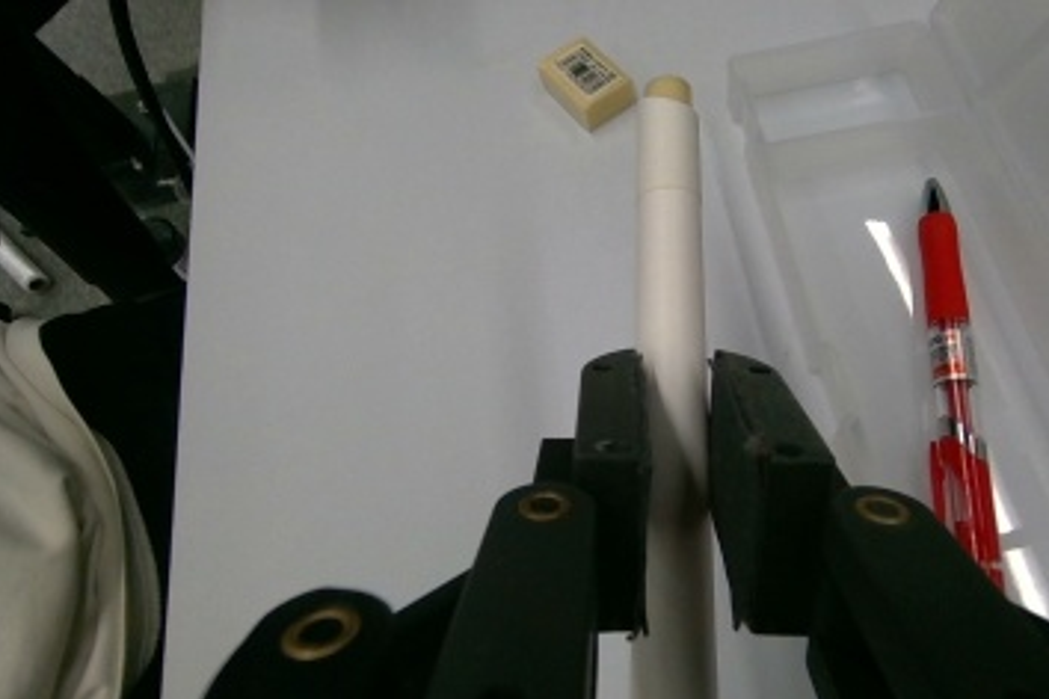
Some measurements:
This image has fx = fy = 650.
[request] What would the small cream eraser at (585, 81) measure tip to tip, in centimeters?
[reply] 3.6
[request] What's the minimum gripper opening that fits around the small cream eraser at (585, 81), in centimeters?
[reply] 2.4
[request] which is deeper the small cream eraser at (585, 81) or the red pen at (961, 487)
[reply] small cream eraser
